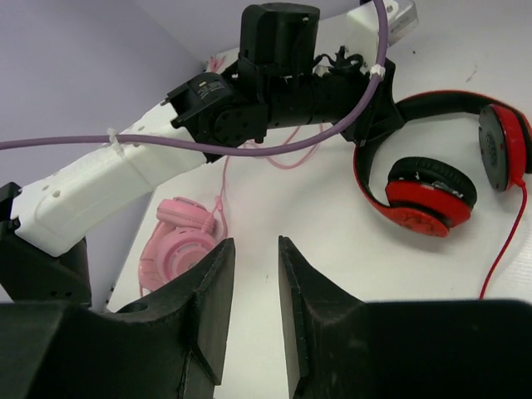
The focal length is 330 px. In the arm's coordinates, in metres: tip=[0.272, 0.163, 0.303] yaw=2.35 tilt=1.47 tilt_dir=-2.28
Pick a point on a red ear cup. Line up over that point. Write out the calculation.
Red ear cup: pixel (501, 135)
Where the gripper would land: (429, 335)
Error right in the picture ≈ 0.122 m
Error up in the picture ≈ 0.141 m
Picture right, in the arm's axes = (cos(yaw), sin(yaw)) = (cos(2.35), sin(2.35)) = (-0.703, 0.711)
Picture up, in the arm's axes = (-sin(yaw), cos(yaw)) = (-0.711, -0.703)
Move = error right × picture right + error up × picture up = 0.122 × (-0.703, 0.711) + 0.141 × (-0.711, -0.703) = (-0.186, -0.012) m
Target = tip + move = (0.272, 0.163) + (-0.186, -0.012) = (0.086, 0.151) m
Length of the move = √((-0.186)² + (-0.012)²) = 0.186 m
Lined up to begin with (within 0.02 m)? 0.186 ≥ 0.02, so no
